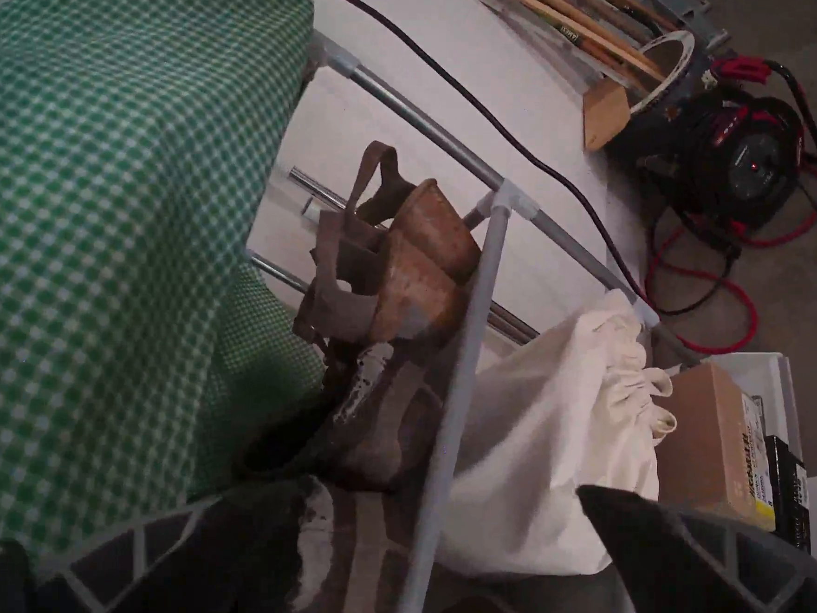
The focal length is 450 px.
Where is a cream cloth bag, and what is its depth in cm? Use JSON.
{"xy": [564, 416], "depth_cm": 30.3}
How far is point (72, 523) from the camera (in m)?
0.100
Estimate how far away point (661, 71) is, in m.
1.135
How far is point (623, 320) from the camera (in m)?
0.335
